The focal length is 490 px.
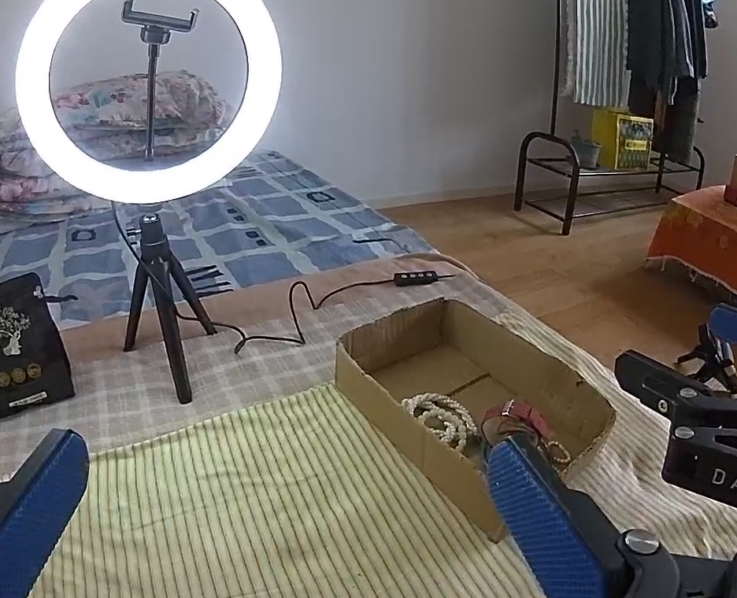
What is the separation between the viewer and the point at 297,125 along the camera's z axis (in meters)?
1.731

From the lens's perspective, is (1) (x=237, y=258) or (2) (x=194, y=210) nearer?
(1) (x=237, y=258)

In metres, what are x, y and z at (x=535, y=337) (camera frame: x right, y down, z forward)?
(0.222, 0.050, 0.618)

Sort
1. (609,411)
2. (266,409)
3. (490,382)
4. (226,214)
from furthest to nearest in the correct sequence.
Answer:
(226,214)
(490,382)
(266,409)
(609,411)

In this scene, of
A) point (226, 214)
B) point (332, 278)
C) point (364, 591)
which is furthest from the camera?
point (226, 214)

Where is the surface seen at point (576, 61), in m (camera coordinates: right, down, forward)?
(0.908, -0.966, 1.722)

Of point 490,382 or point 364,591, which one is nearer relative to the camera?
point 364,591

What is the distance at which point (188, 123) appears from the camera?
107.5 cm

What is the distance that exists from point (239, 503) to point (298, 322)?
0.300 m

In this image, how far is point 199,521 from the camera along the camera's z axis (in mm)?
353

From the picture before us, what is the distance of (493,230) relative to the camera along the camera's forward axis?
1.910m

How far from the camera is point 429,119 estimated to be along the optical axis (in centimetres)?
198.8

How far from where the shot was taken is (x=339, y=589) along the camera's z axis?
31.3 cm

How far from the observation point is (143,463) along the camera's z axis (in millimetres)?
402

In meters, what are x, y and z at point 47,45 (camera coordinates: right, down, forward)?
(-0.272, -0.229, 0.315)

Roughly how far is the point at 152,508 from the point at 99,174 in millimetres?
317

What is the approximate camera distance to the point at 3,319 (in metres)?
0.407

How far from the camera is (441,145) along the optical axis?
2.073m

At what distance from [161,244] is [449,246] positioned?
1.362 metres

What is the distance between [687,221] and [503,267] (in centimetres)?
73.1

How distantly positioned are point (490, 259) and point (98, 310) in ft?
4.349

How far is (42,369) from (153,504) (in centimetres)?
21.4
